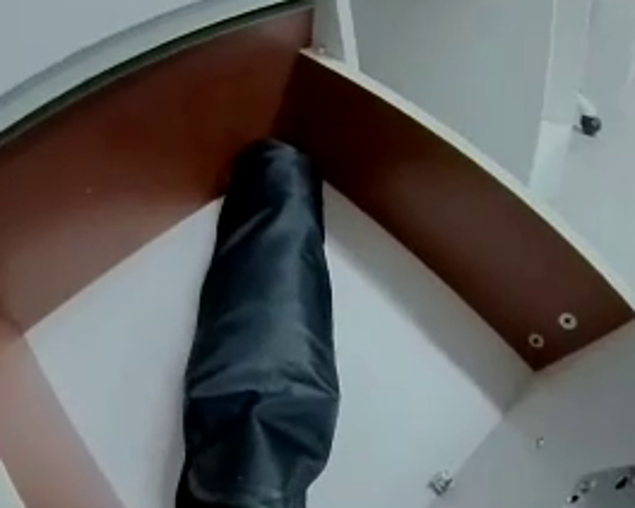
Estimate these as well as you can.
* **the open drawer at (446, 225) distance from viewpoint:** 259 mm
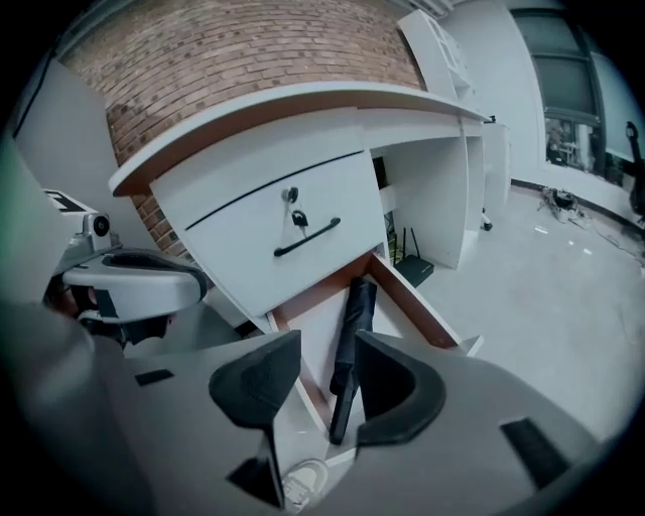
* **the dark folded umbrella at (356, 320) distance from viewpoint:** 291 mm
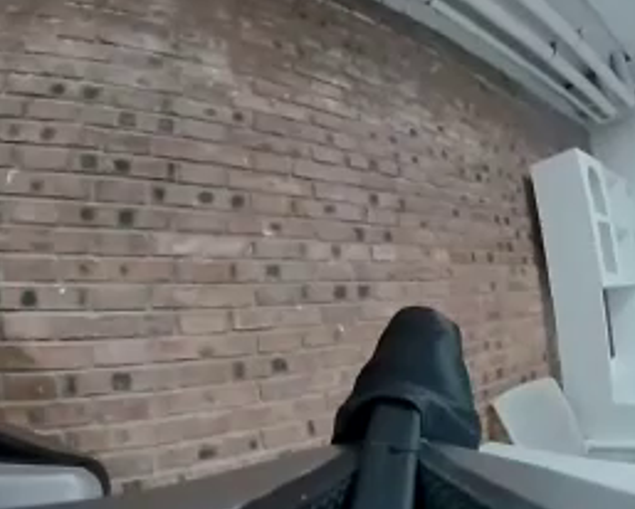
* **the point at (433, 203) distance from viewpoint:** 1324 mm
